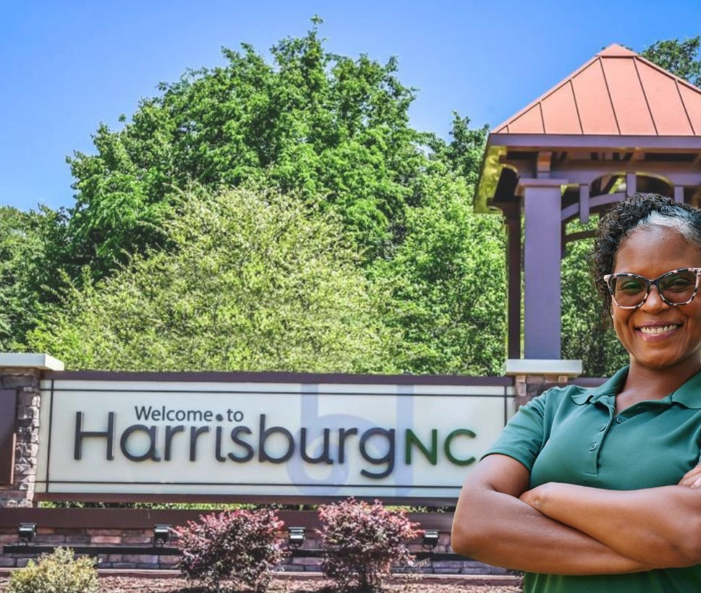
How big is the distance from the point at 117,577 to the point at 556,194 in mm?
5865

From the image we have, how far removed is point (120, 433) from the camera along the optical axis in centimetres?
1108

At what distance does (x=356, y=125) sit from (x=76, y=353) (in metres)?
15.4

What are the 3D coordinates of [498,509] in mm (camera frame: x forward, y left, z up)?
(2162, -306, -440)

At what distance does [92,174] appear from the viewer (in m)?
31.2

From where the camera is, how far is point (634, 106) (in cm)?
1143

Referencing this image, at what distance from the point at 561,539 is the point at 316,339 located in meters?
15.6

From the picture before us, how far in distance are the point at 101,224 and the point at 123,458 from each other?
19.3 meters

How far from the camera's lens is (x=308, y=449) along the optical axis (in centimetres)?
1109

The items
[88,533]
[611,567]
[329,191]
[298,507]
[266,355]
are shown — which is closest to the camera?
[611,567]

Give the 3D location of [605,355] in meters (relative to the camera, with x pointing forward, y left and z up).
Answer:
(22.78, -5.55, -1.27)

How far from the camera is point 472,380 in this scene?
11.1m

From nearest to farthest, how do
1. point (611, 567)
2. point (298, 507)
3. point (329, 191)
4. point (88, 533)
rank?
point (611, 567) → point (88, 533) → point (298, 507) → point (329, 191)

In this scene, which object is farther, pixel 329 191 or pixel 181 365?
pixel 329 191

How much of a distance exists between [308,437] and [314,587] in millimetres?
1924

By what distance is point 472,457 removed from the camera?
11033 mm

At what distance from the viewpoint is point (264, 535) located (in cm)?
927

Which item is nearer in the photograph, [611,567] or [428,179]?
[611,567]

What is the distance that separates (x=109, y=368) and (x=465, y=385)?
8137mm

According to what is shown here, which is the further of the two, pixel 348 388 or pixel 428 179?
pixel 428 179

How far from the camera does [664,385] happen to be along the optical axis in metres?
2.17

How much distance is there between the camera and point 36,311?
31.9m

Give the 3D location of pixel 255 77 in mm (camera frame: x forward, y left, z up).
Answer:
(30535, 2743, 6328)
